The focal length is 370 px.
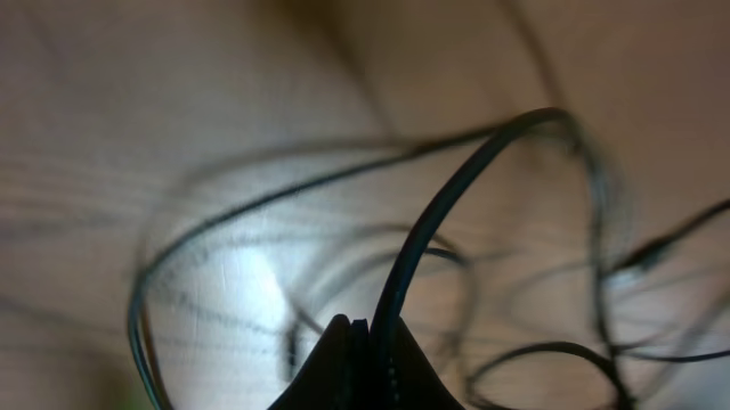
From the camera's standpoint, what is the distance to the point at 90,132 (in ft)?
0.510

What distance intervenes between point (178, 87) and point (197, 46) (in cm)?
1.9

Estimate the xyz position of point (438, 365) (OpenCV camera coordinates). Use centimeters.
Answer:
(5.1, 11.5, 26.5)

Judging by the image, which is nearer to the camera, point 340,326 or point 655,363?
point 340,326

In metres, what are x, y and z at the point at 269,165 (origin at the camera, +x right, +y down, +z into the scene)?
(-0.047, -0.019, 0.179)

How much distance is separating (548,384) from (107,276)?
326 millimetres

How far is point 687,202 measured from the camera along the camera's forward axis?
25.8cm

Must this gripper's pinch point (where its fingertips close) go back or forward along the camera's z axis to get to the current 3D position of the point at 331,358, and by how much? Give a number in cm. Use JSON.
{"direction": "back", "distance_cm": 2.5}

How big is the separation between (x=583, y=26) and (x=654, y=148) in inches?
3.92

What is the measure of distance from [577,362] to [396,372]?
0.309 m

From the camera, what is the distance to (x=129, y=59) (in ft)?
0.486

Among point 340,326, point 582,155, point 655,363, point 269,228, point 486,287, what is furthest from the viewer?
point 655,363

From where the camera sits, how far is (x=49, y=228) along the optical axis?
0.167 m

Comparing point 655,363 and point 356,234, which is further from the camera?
point 655,363

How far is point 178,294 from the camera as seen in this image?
19.5cm

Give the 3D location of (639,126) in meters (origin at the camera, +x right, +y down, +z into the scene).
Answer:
(0.164, -0.047, 0.221)

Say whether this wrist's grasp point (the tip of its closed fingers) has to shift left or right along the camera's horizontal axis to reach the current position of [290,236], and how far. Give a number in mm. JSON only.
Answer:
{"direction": "left", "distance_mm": 40}

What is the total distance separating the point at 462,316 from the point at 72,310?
8.82 inches

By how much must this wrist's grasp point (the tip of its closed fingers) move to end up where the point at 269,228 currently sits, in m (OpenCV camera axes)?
(-0.050, -0.022, 0.097)

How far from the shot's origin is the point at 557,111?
204 mm

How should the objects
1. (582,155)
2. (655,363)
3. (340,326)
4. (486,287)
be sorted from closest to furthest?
(340,326) < (582,155) < (486,287) < (655,363)

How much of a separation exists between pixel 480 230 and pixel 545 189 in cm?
4.7

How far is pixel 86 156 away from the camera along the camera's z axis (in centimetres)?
15.9

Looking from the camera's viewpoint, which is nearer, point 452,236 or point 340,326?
point 340,326

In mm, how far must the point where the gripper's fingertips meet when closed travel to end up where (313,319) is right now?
135

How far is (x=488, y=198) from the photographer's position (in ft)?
0.710

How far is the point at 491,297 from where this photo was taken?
0.250 meters
